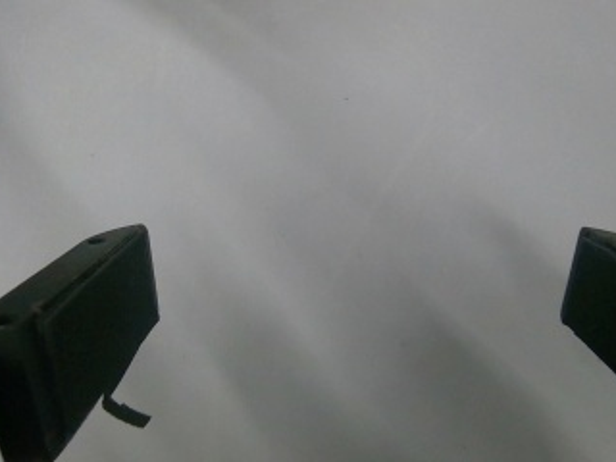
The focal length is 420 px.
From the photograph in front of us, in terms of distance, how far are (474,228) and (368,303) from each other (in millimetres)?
43

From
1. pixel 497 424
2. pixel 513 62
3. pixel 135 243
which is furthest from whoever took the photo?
pixel 513 62

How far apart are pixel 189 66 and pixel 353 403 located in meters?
0.130

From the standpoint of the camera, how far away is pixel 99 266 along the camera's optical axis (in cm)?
7.1

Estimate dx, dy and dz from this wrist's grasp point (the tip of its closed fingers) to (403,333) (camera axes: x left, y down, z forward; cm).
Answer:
(-1.4, 2.3, 0.8)

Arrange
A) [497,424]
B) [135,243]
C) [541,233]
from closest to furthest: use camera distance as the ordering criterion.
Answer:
[135,243] → [497,424] → [541,233]

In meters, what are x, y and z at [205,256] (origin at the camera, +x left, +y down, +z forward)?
(0.031, 0.008, 0.129)

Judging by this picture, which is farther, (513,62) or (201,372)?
(513,62)

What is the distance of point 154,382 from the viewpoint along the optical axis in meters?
0.116

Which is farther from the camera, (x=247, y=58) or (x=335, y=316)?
(x=247, y=58)

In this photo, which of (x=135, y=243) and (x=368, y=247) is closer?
(x=135, y=243)

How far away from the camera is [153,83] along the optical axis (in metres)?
0.155

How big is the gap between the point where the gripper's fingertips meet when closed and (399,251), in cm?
2.3

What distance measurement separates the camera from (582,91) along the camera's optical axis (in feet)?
0.498

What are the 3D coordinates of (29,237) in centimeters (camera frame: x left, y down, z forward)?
(8.6, 0.2, 13.2)

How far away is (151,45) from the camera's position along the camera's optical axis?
162mm

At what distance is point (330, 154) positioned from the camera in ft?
0.468

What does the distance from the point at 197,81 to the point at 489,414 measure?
14.5 cm

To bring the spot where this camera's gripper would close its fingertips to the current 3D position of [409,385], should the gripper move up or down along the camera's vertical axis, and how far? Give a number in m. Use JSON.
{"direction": "down", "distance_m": 0.036}

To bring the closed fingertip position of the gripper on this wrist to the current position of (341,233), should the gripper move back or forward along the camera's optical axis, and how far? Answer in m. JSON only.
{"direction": "forward", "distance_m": 0.020}

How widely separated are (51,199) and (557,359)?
16.2cm

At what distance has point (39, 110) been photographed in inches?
5.92

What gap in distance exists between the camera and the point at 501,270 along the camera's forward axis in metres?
0.126

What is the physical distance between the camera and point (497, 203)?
135 mm

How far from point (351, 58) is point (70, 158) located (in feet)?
0.348

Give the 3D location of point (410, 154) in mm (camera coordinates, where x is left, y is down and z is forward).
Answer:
(-35, -26, 142)
